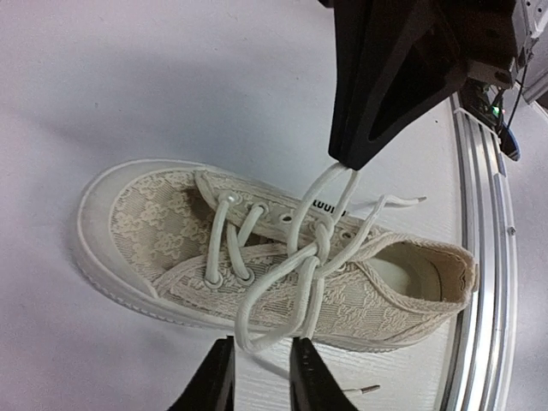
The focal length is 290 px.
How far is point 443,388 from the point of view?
186 millimetres

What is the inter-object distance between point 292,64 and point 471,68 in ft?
0.705

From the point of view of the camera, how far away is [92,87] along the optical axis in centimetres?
21.9

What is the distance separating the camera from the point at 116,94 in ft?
0.729

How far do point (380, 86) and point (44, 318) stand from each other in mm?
229

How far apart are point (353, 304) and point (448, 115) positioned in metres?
0.346

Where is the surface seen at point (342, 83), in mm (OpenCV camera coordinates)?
(32, -49, 112)

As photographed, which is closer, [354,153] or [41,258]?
[354,153]

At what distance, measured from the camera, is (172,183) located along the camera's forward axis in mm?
154

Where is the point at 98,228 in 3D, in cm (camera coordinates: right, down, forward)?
(-8.4, 1.4, 12.8)

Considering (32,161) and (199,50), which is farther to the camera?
(199,50)

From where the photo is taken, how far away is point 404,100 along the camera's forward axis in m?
0.123

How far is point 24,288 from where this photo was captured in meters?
0.144

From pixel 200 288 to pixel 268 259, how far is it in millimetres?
35

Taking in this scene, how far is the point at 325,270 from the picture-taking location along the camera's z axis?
0.420 ft

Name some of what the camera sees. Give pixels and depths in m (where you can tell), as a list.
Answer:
- knot (321,243): 0.131 m
- rail (479,257)

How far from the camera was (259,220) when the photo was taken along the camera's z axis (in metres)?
0.150

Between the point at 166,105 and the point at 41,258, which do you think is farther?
the point at 166,105
